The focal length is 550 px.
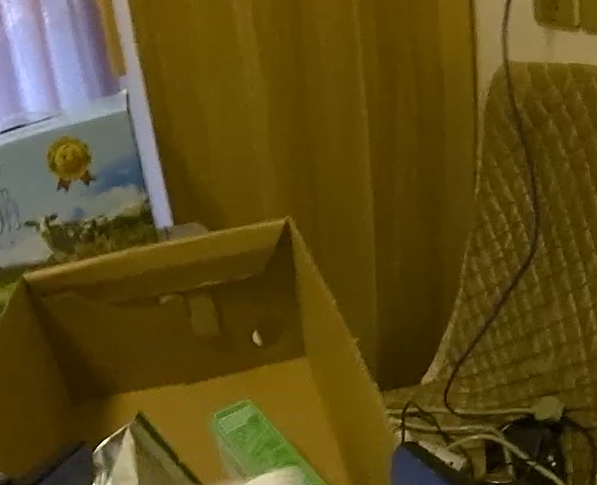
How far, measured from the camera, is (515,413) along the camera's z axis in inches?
28.54

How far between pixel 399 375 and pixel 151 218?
2.084ft

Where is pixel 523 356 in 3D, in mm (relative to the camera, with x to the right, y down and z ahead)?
(320, 150, 720)

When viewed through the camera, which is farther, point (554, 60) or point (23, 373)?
point (554, 60)

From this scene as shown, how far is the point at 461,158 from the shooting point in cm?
87.7

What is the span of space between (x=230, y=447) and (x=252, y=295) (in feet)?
0.462

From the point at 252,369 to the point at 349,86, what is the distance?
18.29 inches

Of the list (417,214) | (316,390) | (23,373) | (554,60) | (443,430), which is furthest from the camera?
(417,214)

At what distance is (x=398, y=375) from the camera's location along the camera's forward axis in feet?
3.371

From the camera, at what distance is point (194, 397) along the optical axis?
0.430 meters

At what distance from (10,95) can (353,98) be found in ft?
3.364

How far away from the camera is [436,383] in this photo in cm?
87.7

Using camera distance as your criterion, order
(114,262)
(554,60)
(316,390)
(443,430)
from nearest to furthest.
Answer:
(114,262)
(316,390)
(554,60)
(443,430)

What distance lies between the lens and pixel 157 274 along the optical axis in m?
0.399

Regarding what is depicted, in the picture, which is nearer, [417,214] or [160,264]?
[160,264]

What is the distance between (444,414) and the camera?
803 millimetres

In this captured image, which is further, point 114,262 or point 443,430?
point 443,430

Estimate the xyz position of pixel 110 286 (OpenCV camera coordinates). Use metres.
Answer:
(-0.141, 0.032, 0.395)

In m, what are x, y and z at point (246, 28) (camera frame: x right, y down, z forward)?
(-0.062, -0.281, 0.679)

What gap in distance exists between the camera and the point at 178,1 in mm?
636

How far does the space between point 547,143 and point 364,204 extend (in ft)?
1.001

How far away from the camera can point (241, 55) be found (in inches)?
27.18

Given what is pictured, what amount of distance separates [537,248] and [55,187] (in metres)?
0.588
